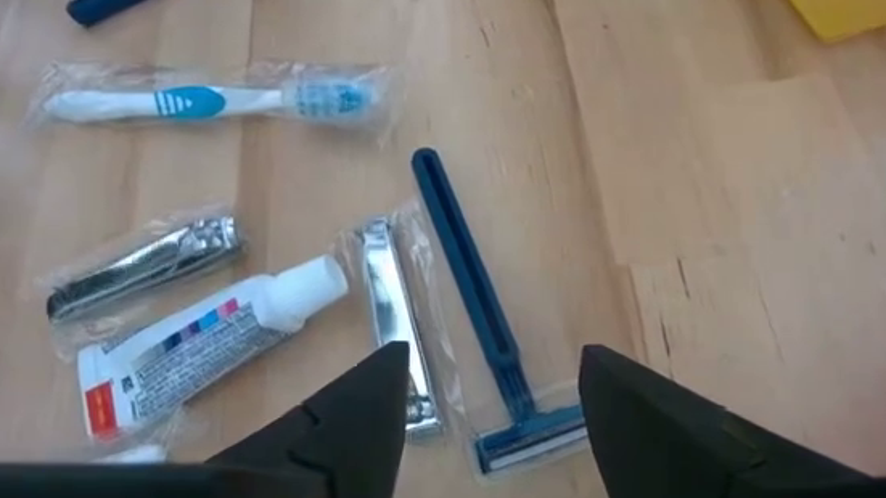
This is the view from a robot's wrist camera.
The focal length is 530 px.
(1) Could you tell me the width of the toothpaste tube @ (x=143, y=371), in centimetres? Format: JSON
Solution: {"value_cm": 2.5}
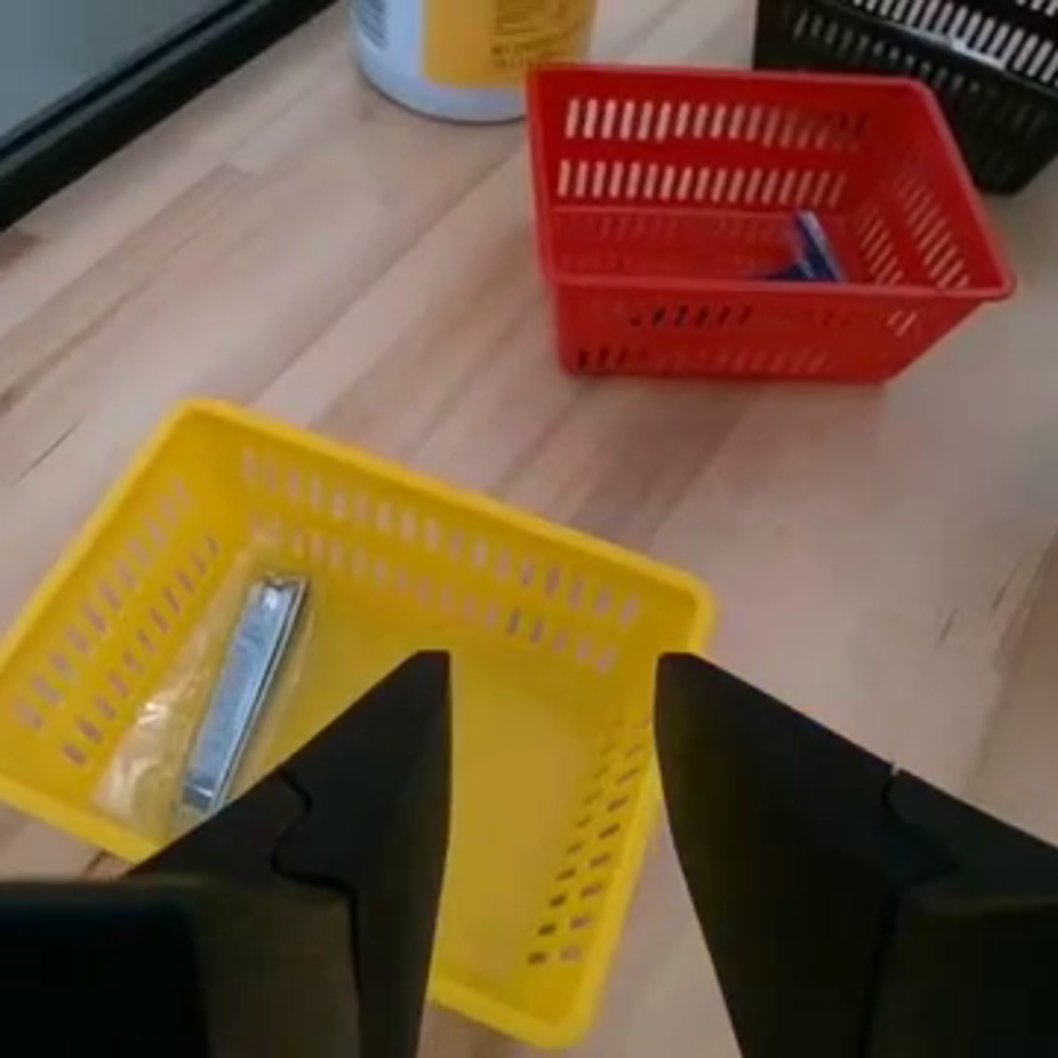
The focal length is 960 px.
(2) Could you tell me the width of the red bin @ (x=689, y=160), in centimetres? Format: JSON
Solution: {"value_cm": 16.3}
